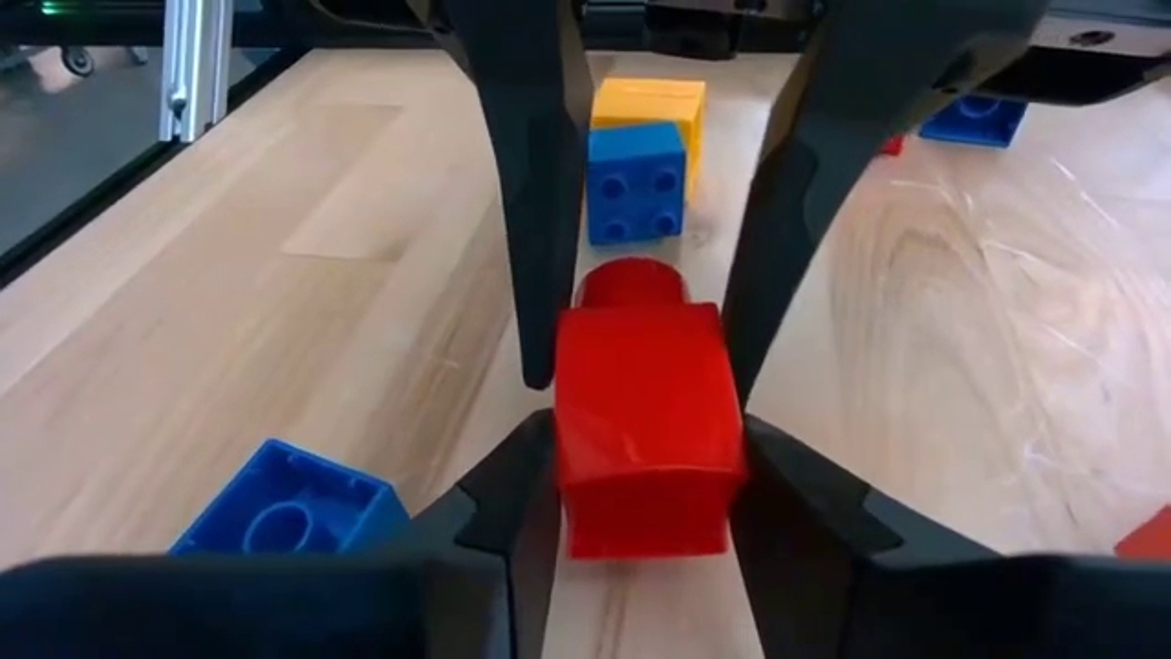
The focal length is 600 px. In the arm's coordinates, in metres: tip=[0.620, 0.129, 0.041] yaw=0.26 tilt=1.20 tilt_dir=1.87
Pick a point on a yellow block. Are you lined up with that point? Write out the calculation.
Yellow block: at (644, 105)
Where the gripper would land if lowered straight down: (646, 432)
Error right in the picture ≈ 0.010 m
Error up in the picture ≈ 0.133 m
Picture right, in the arm's axes = (cos(yaw), sin(yaw)) = (cos(0.26), sin(0.26)) = (0.966, 0.257)
Picture up, in the arm's axes = (-sin(yaw), cos(yaw)) = (-0.257, 0.966)
Move = error right * picture right + error up * picture up = 0.010 * (0.966, 0.257) + 0.133 * (-0.257, 0.966) = (-0.025, 0.131) m
Goal = tip + move = (0.620, 0.129) + (-0.025, 0.131) = (0.595, 0.260) m
Distance to move = sqrt((-0.025)^2 + 0.131^2) = 0.133 m
Lined up (within 0.02 m)? 0.133 >= 0.02, so no
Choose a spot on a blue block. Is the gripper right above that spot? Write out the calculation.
Blue block: at (637, 183)
Where the gripper would land if lowered straight down: (646, 432)
Error right in the picture ≈ 0.004 m
Error up in the picture ≈ 0.098 m
Picture right, in the arm's axes = (cos(yaw), sin(yaw)) = (cos(0.26), sin(0.26)) = (0.966, 0.257)
Picture up, in the arm's axes = (-sin(yaw), cos(yaw)) = (-0.257, 0.966)
Move = error right * picture right + error up * picture up = 0.004 * (0.966, 0.257) + 0.098 * (-0.257, 0.966) = (-0.021, 0.096) m
Goal = tip + move = (0.620, 0.129) + (-0.021, 0.096) = (0.599, 0.225) m
Distance to move = sqrt((-0.021)^2 + 0.096^2) = 0.098 m
Lined up (within 0.02 m)? 0.098 >= 0.02, so no
